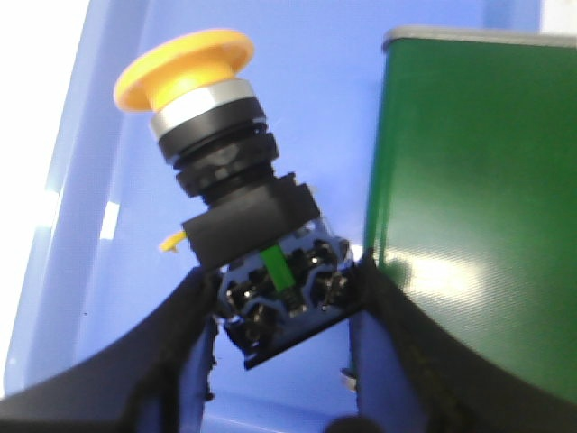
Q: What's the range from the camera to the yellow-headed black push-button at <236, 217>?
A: 10.6 centimeters
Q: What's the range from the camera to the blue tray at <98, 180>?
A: 27.0 centimeters
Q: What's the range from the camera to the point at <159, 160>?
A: 28.2 centimeters
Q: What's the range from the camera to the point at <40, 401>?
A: 6.0 centimeters
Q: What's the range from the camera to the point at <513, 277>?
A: 17.2 centimeters
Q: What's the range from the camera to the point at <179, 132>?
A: 10.6 centimeters
